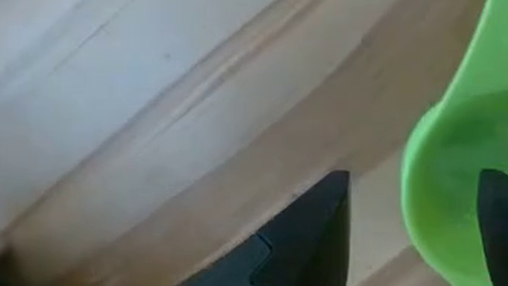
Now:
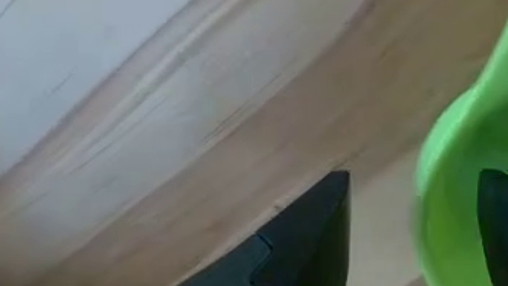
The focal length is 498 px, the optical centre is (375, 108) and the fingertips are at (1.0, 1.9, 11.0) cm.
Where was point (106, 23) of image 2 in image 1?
[165, 48]
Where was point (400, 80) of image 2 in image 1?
[387, 97]
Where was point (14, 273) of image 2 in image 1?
[74, 248]
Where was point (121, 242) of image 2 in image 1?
[166, 223]
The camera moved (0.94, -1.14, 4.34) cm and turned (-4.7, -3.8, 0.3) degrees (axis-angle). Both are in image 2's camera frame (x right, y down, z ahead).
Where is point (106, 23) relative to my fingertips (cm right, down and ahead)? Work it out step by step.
In image 1: (165, 48)
Lens distortion: small
Corrected for the turn = (165, 48) rotated by (4.7, 3.8, -0.3) degrees = (200, 9)
Disparity in x = 200 - 106 = 94 px
Pixels from centre = 200 - 375 = -175 px
Depth = (focal length * move right - pixels from centre * move ahead) / disparity = (498 * 0.94 - (-175) * 4.34) / 94 = (468.12 - (-759.5)) / 94 = 1227.62 / 94 = 13.1 cm
Right of the camera = (x - centre x) * depth / focal length = (106 - 375) * 13.1 / 498 = -7.1 cm
Down from the camera = (y - centre y) * depth / focal length = (23 - 108) * 13.1 / 498 = -2.2 cm
From the fingertips = (right, down, depth) - fingertips = (-7.1, -2.2, 13.1) - (1.0, 1.9, 11.0) = (-8.1, -4.1, 2.1) cm
Would closing now pinch that exact spot? no
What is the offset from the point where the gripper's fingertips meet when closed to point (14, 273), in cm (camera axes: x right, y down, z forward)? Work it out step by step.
In image 1: (74, 248)
Lens distortion: small
Corrected for the turn = (74, 248) rotated by (4.7, 3.8, -0.3) degrees = (123, 202)
Disparity in x = 123 - 14 = 109 px
Pixels from centre = 123 - 375 = -252 px
Depth = (focal length * move right - pixels from centre * move ahead) / disparity = (498 * 0.94 - (-252) * 4.34) / 109 = (468.12 - (-1093.68)) / 109 = 1561.8 / 109 = 14.3 cm
Right of the camera = (x - centre x) * depth / focal length = (14 - 375) * 14.3 / 498 = -10.4 cm
Down from the camera = (y - centre y) * depth / focal length = (273 - 108) * 14.3 / 498 = 4.7 cm
From the fingertips = (right, down, depth) - fingertips = (-10.4, 4.7, 14.3) - (1.0, 1.9, 11.0) = (-11.4, 2.8, 3.3) cm
Would closing now pinch that exact spot? no
